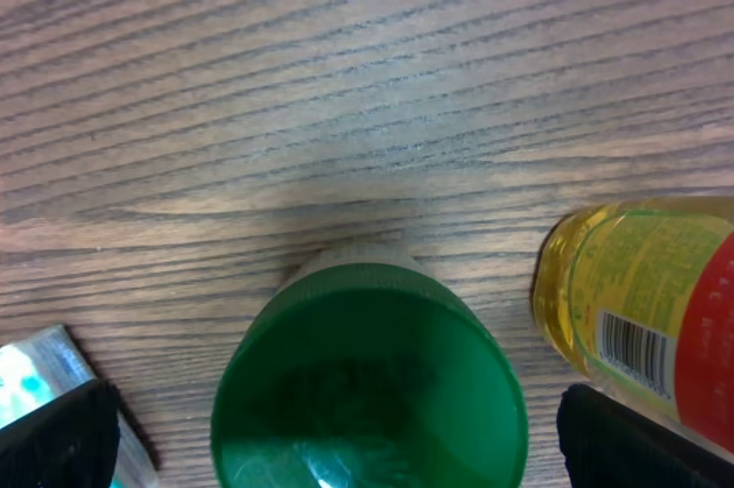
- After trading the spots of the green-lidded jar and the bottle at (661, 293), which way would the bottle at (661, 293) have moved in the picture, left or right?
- left
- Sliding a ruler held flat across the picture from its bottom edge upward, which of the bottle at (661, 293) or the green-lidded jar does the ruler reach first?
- the green-lidded jar
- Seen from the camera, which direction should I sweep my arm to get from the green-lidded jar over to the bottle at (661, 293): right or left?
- right
